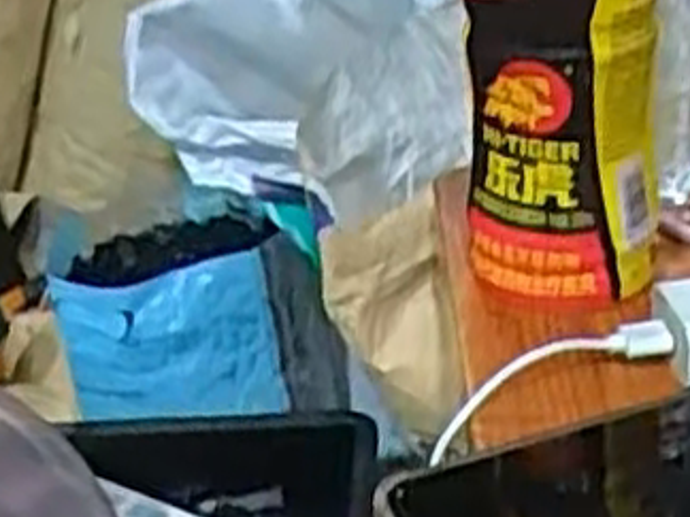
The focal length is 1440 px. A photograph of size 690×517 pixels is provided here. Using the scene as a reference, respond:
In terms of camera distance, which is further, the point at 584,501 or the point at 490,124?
the point at 584,501

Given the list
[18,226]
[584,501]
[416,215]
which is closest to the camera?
[584,501]

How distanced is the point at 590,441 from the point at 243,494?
1.603 feet

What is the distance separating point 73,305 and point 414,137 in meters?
0.298

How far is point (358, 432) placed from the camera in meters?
0.999

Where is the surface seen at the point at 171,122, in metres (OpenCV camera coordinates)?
(-0.120, -0.094, 1.001)

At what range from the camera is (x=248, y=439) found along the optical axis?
102.3cm

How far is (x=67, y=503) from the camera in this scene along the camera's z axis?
3.010 feet

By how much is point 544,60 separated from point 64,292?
580 mm

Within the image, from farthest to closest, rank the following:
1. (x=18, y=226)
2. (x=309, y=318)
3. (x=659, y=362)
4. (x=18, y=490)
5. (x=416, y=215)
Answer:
1. (x=18, y=226)
2. (x=309, y=318)
3. (x=18, y=490)
4. (x=416, y=215)
5. (x=659, y=362)

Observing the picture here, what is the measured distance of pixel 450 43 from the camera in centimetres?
90.5

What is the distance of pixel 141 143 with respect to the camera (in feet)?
4.741

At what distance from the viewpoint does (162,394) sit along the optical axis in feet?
3.345

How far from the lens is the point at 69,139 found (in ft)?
4.833

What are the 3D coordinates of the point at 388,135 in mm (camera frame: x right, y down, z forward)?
(26, -72, 846)

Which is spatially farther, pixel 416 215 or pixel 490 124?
pixel 416 215

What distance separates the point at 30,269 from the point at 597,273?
0.980 meters

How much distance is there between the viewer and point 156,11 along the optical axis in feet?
3.694

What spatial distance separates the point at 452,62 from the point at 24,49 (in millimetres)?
683

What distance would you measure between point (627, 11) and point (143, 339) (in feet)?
1.927

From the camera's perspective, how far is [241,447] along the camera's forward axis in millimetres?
1022

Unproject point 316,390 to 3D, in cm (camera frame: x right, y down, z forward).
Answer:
(-2.2, 10.0, 109.1)
